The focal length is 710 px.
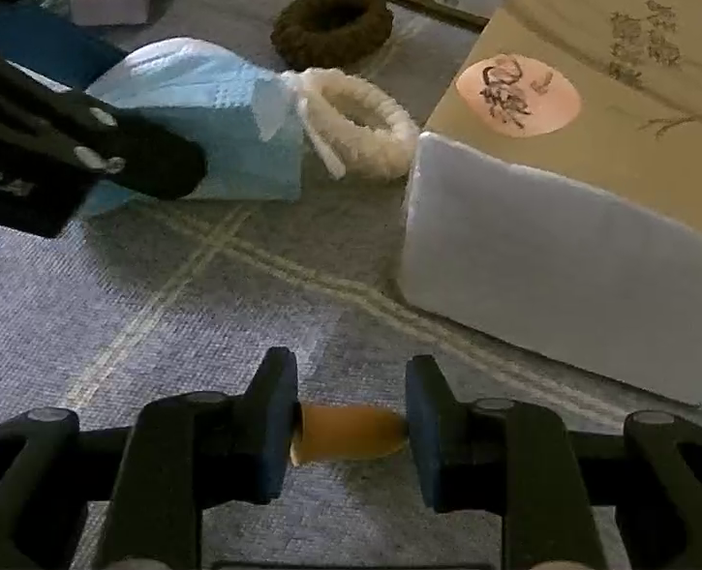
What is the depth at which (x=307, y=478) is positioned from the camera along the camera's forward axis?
0.539ft

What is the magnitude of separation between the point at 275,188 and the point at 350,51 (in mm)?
82

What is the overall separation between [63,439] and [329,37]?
20.5 cm

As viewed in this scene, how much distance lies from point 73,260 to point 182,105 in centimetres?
5.8

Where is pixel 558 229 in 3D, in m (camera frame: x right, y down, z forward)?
(0.046, -0.012, 0.156)

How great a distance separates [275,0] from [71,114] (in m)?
0.179

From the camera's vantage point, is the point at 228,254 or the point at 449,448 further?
the point at 228,254

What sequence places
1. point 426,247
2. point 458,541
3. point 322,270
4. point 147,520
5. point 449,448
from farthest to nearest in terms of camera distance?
point 322,270 > point 426,247 > point 458,541 > point 449,448 > point 147,520

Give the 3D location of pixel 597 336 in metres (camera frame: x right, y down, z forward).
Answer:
(0.062, 0.014, 0.174)

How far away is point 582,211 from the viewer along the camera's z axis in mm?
150

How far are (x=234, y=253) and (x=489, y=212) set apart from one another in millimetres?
79

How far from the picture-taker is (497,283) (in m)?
0.176

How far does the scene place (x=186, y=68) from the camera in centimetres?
19.2

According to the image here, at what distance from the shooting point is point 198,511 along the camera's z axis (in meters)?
0.073

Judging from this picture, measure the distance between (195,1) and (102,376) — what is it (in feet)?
0.611

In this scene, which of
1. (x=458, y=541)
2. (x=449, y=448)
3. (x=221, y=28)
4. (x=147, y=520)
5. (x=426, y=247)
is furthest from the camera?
(x=221, y=28)

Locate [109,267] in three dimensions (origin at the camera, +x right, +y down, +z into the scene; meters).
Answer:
(-0.069, -0.004, 0.200)

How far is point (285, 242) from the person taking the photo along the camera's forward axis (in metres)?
0.210

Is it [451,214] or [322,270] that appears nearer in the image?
[451,214]

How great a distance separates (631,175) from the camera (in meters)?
0.149

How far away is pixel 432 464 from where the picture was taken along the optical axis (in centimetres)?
9.7

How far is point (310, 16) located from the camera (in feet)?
0.874

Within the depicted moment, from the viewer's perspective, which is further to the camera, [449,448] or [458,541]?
[458,541]
